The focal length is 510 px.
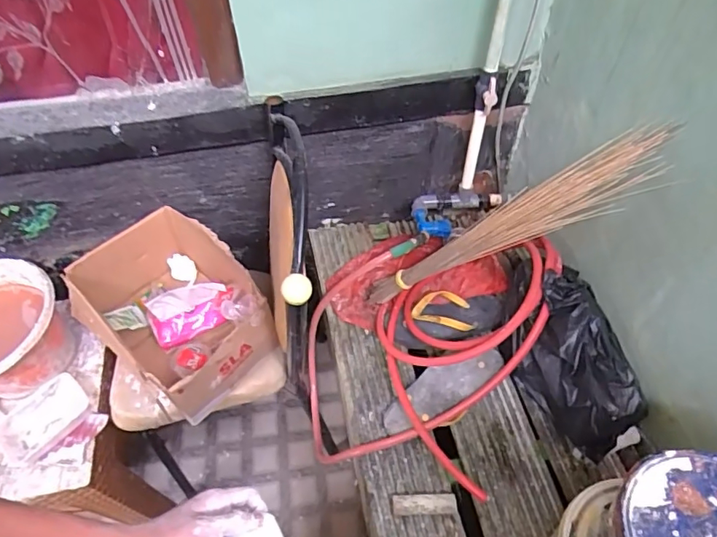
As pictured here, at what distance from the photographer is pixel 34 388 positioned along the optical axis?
105.0 cm

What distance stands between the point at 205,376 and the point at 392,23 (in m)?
0.69

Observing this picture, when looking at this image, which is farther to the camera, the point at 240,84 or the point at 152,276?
the point at 152,276

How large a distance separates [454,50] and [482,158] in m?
0.28

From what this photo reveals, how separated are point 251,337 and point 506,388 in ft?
1.61

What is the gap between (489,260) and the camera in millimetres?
1139

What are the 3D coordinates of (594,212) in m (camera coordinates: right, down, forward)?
(0.358, -0.085, 0.782)

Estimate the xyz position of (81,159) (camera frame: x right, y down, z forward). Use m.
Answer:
(-0.488, -0.192, 0.908)

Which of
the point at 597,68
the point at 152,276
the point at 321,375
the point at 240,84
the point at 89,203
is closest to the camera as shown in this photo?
the point at 597,68

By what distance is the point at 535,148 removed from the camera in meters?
1.06

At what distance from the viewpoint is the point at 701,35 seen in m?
0.59

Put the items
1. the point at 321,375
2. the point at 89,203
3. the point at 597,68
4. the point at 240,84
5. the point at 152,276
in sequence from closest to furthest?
1. the point at 597,68
2. the point at 240,84
3. the point at 89,203
4. the point at 152,276
5. the point at 321,375

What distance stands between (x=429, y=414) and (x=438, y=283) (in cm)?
31.7

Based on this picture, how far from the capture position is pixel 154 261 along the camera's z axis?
114.9 cm

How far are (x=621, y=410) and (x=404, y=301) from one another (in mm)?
446

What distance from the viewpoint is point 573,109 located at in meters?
0.91

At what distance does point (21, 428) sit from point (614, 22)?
1.27 metres

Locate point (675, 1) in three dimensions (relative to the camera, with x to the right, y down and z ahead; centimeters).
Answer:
(37.5, -31.6, 60.8)

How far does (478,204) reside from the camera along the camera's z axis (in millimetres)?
1129

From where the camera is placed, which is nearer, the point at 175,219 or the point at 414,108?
the point at 414,108

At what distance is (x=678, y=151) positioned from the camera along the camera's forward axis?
2.166 ft

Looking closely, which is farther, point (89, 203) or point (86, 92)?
point (89, 203)

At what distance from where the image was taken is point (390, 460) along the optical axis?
919 millimetres
